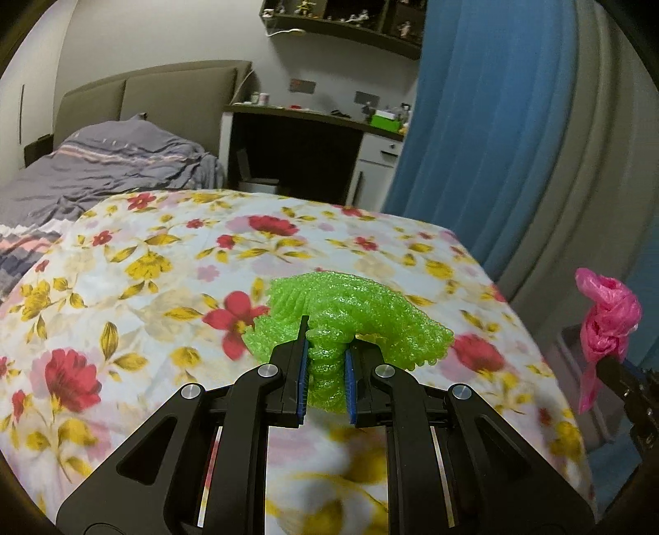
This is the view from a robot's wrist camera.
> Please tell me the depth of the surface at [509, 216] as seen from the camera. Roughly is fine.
49 cm
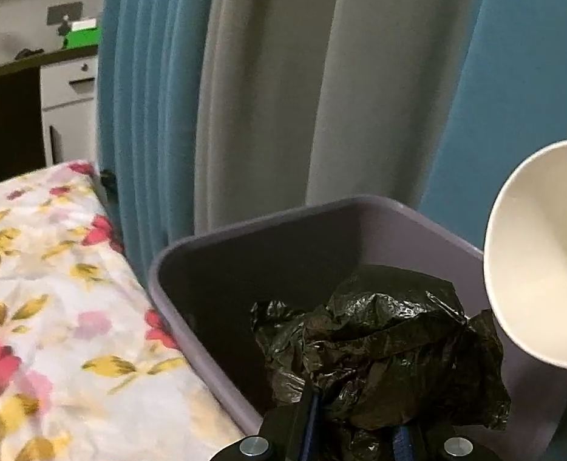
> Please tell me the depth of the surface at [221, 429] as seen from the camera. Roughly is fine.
17 cm
